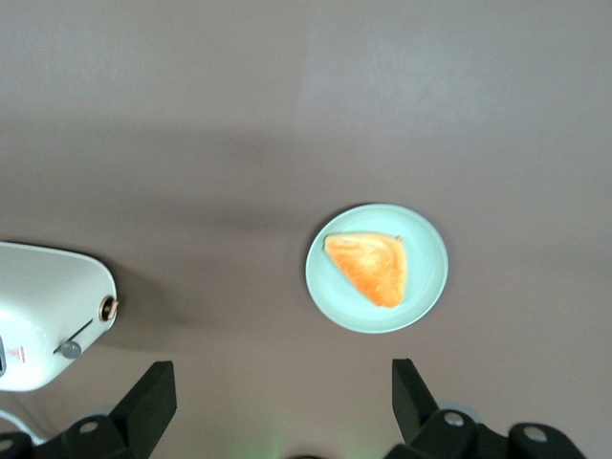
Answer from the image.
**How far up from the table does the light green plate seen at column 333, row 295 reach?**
0.7 inches

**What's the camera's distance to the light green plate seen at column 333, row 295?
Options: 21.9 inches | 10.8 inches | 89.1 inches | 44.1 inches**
21.9 inches

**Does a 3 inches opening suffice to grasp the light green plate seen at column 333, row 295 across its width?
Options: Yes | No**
No

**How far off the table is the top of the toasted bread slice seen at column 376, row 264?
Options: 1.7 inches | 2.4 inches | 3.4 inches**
1.7 inches

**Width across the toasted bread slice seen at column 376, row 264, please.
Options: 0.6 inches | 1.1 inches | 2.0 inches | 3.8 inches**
3.8 inches

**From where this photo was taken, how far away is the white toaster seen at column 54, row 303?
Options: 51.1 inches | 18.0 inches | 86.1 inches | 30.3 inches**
18.0 inches

